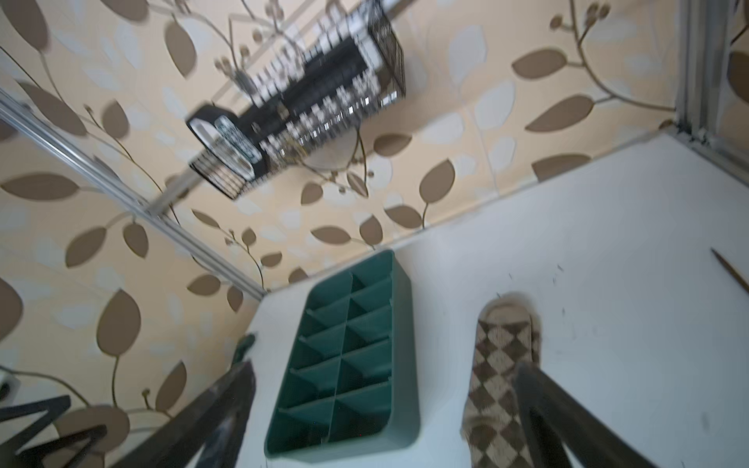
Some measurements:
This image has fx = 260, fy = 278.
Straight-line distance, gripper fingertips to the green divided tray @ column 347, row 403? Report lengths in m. 0.374m
